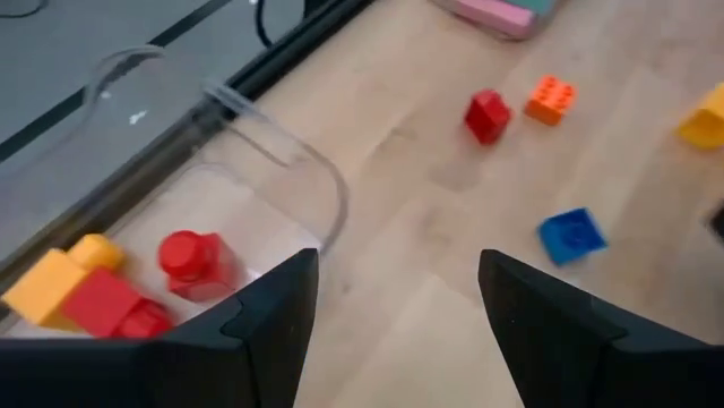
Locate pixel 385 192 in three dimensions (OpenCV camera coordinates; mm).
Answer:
(16, -12, 291)

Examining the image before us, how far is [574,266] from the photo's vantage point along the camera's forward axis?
0.889 feet

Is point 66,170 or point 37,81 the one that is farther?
point 37,81

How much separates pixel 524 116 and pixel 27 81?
6.022 ft

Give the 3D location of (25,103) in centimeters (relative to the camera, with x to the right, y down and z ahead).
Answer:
(-126.8, -38.6, 135.4)

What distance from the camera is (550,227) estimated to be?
261mm

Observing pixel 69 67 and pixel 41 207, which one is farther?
pixel 69 67

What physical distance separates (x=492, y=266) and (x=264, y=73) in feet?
0.909

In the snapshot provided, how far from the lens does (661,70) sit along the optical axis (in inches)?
13.82

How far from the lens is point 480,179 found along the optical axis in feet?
0.978

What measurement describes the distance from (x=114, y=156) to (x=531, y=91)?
1.162 feet

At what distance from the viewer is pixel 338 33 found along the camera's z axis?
35.6 centimetres

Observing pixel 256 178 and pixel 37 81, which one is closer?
pixel 256 178

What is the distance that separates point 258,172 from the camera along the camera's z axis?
293 mm

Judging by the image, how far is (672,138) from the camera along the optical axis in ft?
1.049

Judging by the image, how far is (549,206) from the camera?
0.952 ft

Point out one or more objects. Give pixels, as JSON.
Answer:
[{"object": "clear tray", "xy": [287, 153]}]

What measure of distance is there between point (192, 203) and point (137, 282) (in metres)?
0.067
